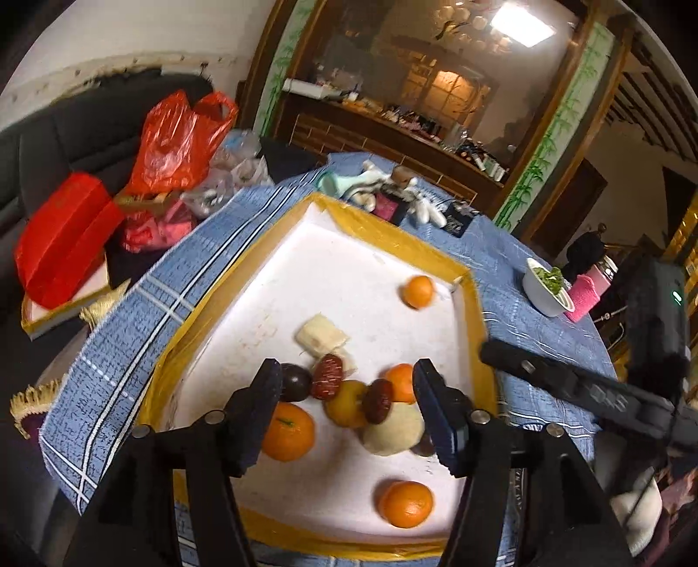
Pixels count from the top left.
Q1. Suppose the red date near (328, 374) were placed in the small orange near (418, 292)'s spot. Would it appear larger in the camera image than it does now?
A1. no

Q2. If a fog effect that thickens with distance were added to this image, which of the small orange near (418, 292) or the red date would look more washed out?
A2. the small orange

